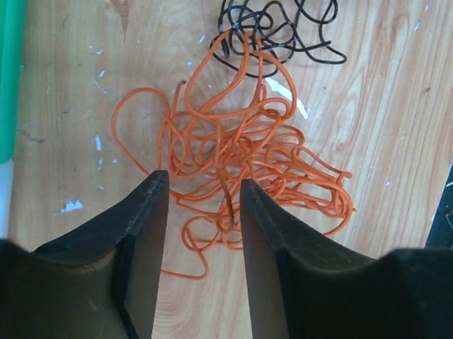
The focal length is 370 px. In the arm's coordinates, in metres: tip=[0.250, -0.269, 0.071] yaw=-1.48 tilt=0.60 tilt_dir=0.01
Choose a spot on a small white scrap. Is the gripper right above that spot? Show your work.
Small white scrap: at (275, 86)
Going straight down, the gripper lands at: (199, 141)
Gap right in the image: about 0.041 m
Gap up in the image: about 0.031 m
Image right, in the arm's axes = (cos(yaw), sin(yaw)) = (cos(-1.48), sin(-1.48)) = (0.091, -0.996)
Image up, in the arm's axes = (-sin(yaw), cos(yaw)) = (0.996, 0.091)
Move = gap right * image right + gap up * image up = 0.041 * (0.091, -0.996) + 0.031 * (0.996, 0.091) = (0.035, -0.038) m
Target = tip + move = (0.250, -0.269) + (0.035, -0.038) = (0.285, -0.307) m
Length of the move = sqrt(0.035^2 + (-0.038)^2) = 0.052 m
Lined up (within 0.02 m)? 0.052 >= 0.02, so no
